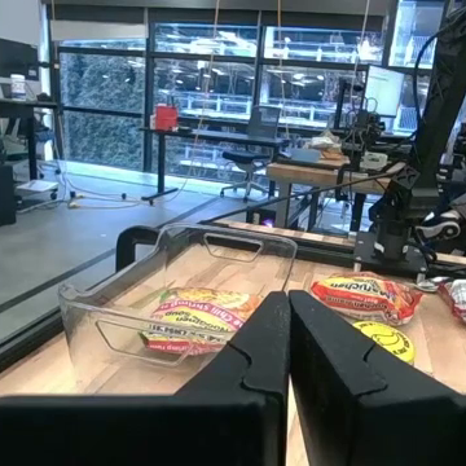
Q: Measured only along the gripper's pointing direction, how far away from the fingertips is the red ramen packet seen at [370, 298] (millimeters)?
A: roughly 376 mm
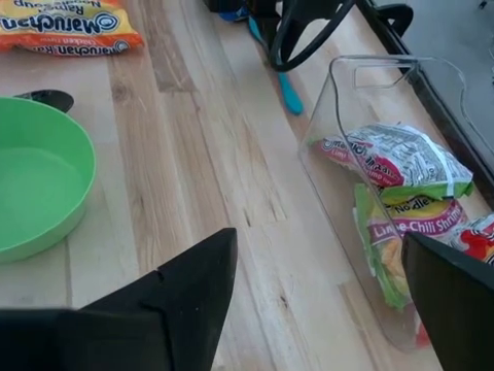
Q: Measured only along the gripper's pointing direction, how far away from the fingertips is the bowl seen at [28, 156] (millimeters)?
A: roughly 159 mm
